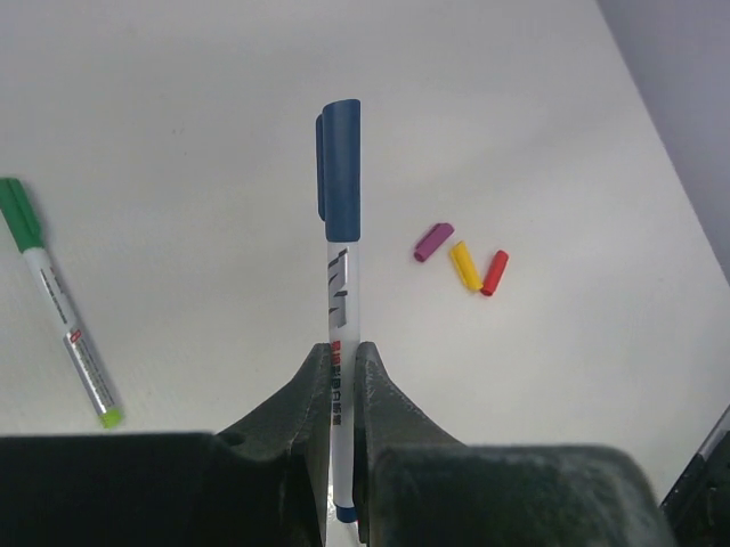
- Give me the longest visible dimension of the blue cap.
1: 0.8 inches 2: 1.6 inches
- 2: 1.6 inches
- In three-dimensional space, how far apart are the green-capped pen at x=63, y=319 and the white pen at x=340, y=298?
1: 4.7 inches 2: 6.8 inches
- 2: 6.8 inches
